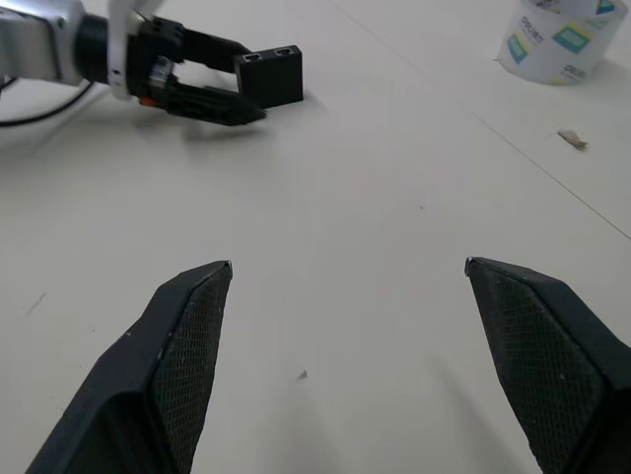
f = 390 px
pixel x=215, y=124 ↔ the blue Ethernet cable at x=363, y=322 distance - not in view
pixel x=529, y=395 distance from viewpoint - 74 millimetres
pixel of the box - x=276, y=77
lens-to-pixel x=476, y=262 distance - 102 millimetres
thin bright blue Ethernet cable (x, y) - no thin bright blue Ethernet cable in this image
